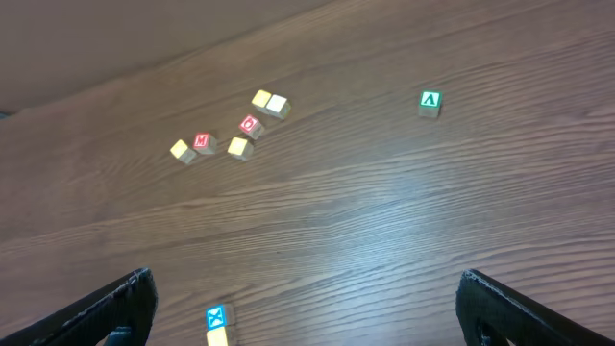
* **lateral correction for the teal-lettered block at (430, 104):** right
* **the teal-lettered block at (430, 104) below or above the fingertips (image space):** above
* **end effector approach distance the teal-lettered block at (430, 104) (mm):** 403
